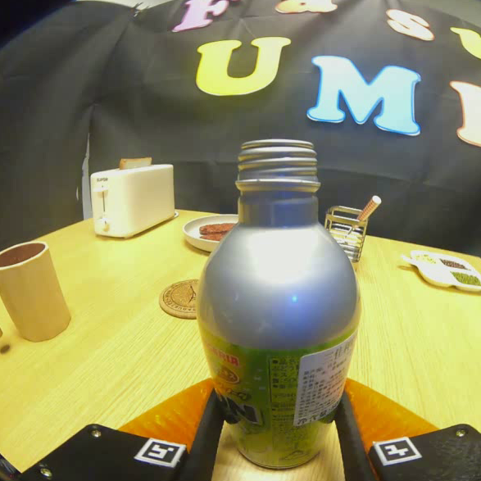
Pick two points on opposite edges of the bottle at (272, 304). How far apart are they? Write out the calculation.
Physical span ≈ 5.6 cm
Edge pixels: (197, 304), (360, 304)
Span in the image = 360 - 197 = 163 px
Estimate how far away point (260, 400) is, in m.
0.09
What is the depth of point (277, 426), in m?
0.10
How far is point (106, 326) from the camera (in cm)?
26.4
